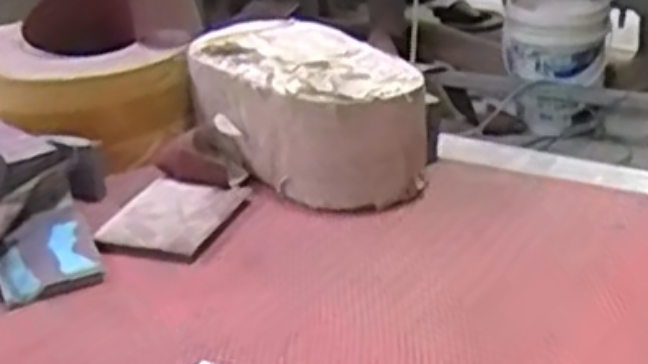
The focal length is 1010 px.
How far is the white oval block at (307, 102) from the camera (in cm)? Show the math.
Opposite edges: (195, 113), (426, 113)
True size ≈ 25.0 cm
Size in pixels = 426 - 195 = 231 px
Depth = focal length × true size / size in pixels = 1010 × 25.0 / 231 = 109.3 cm
